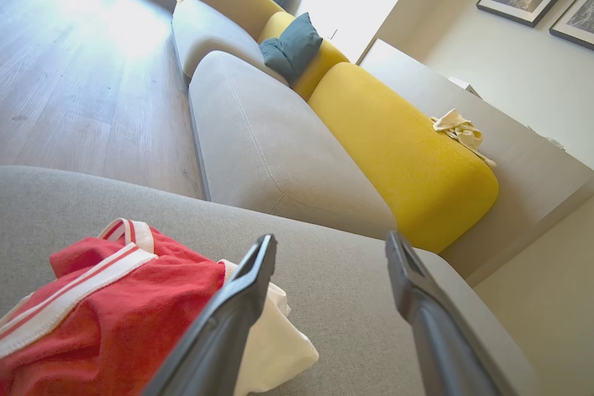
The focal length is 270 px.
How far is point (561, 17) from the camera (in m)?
1.218
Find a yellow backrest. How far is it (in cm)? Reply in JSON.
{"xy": [435, 184], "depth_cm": 90.1}
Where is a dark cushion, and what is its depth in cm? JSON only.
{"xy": [290, 49], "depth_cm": 153.1}
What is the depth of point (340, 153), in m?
1.024
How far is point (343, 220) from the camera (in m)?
0.708
